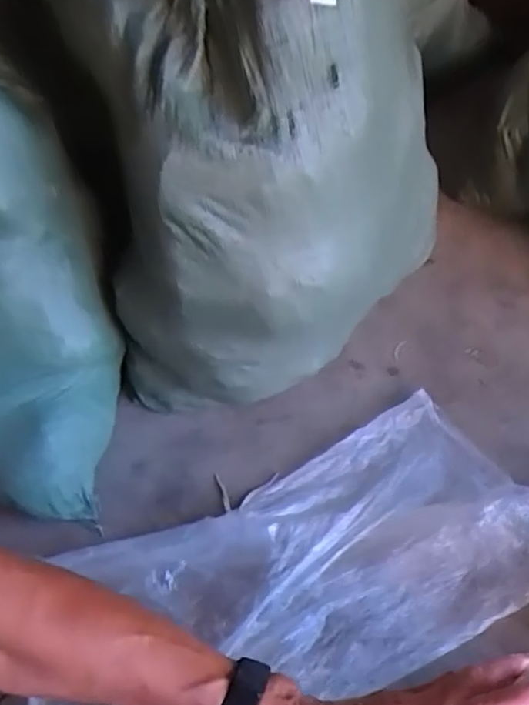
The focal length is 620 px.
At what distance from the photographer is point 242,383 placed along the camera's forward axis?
114.1 centimetres

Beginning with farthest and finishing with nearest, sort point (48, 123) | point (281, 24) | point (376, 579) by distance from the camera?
point (48, 123), point (376, 579), point (281, 24)

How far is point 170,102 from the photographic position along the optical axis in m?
0.910

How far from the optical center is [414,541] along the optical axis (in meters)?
0.930

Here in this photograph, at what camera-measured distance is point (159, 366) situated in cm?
116.0

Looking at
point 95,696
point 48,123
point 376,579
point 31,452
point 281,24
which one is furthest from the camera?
point 48,123

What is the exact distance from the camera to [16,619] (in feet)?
1.125

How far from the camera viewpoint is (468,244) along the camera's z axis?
1485 mm

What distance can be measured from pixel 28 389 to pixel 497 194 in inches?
45.51

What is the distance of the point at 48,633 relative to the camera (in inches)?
13.62

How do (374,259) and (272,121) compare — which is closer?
(272,121)

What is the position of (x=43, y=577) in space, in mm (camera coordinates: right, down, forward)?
(-131, 136, 364)

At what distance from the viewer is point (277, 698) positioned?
36.4 centimetres

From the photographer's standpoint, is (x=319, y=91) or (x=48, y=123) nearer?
(x=319, y=91)

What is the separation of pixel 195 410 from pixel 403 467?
1.372 feet

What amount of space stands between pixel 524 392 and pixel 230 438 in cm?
60.8

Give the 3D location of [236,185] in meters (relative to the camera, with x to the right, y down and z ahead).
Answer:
(-0.032, -0.211, 0.905)

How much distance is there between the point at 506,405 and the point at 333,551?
51.2 centimetres

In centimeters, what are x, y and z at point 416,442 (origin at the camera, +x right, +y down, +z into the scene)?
(28.8, 17.4, 112.1)

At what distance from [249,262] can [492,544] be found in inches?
23.00

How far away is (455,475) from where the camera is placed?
3.457 ft

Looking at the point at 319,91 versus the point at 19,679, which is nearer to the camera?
the point at 19,679

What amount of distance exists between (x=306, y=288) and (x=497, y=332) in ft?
1.798
